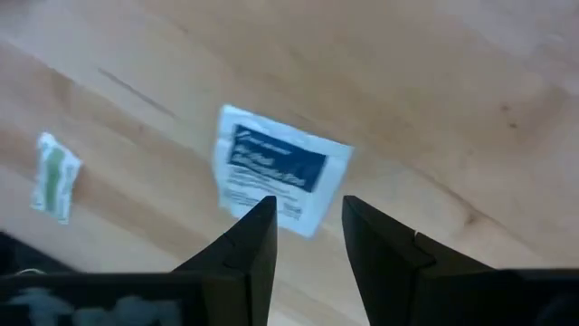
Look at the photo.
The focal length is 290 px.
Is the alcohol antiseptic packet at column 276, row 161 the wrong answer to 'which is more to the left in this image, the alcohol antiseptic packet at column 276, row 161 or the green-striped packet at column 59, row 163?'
Yes

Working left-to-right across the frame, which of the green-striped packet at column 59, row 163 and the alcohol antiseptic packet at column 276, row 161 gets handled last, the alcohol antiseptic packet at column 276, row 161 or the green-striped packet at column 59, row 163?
The alcohol antiseptic packet

